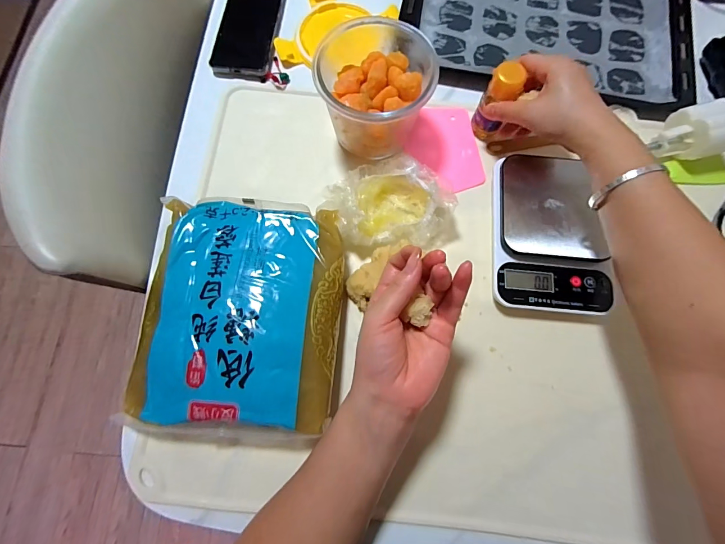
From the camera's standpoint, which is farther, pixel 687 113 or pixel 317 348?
pixel 687 113

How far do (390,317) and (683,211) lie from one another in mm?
252

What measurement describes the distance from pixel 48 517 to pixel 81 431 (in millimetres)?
243

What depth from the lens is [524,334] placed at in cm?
38.6

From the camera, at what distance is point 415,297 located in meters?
0.275

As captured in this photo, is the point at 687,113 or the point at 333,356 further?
the point at 687,113

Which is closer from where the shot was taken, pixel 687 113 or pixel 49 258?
pixel 49 258

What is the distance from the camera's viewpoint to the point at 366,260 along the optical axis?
15.82 inches

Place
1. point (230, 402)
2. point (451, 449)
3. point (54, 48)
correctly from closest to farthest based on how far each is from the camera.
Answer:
1. point (230, 402)
2. point (451, 449)
3. point (54, 48)

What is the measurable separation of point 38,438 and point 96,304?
1.332ft

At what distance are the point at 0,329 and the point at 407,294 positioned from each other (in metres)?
1.437

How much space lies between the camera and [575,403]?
36.4cm

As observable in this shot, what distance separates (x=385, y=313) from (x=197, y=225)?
9.28 inches

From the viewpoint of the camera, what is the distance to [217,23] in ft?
1.573

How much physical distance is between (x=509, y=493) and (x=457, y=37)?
56.8 centimetres

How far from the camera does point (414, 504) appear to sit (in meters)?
0.343

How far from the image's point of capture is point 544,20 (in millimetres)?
505

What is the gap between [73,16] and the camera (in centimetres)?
41.0

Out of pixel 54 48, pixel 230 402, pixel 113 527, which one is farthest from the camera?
pixel 113 527

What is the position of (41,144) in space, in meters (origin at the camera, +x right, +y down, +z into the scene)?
(-0.342, -0.136, 0.374)

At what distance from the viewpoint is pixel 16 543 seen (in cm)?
95.6

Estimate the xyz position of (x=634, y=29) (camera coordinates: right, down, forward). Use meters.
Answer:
(0.385, -0.344, 0.496)

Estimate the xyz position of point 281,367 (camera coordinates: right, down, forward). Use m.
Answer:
(-0.074, 0.088, 0.322)
